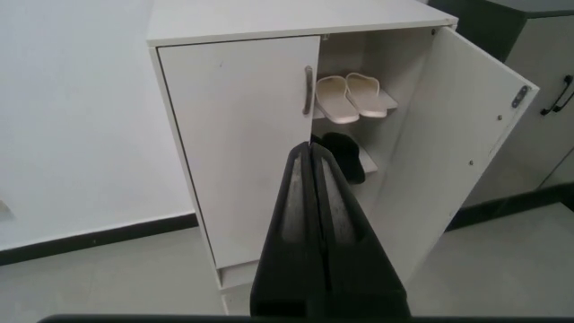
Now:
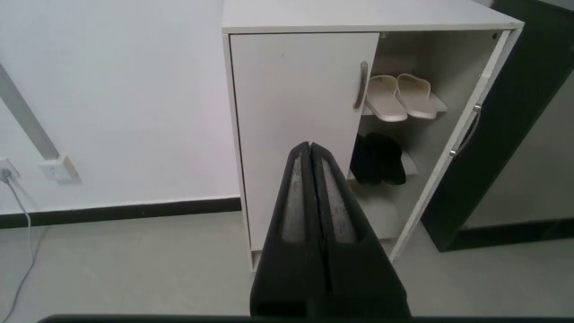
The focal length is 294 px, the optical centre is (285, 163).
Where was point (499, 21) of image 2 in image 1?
[435, 18]
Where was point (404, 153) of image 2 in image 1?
[362, 151]
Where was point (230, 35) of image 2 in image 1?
[158, 48]
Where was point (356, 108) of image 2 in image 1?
[305, 113]
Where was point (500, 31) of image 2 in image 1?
[437, 28]
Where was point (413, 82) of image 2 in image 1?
[363, 81]
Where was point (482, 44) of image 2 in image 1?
[422, 40]
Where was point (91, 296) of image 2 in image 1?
out of view
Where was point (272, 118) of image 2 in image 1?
[218, 132]
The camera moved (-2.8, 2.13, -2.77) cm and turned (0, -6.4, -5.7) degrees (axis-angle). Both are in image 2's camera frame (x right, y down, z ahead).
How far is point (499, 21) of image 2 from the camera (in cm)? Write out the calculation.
Same point in image 1: (435, 18)
Lens distortion: small
Corrected for the turn = (435, 18) rotated by (0, 6.4, 5.7) degrees = (494, 26)
Disparity in x = 494 - 499 = -5 px, too small to triangulate
Estimated depth: about 48.7 cm
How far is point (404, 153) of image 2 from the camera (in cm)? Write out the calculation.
Same point in image 1: (362, 151)
Lens distortion: small
Corrected for the turn = (362, 151) rotated by (0, 6.4, 5.7) degrees = (399, 160)
Disparity in y = 160 - 153 = 7 px, too small to triangulate
Estimated depth: about 87.0 cm
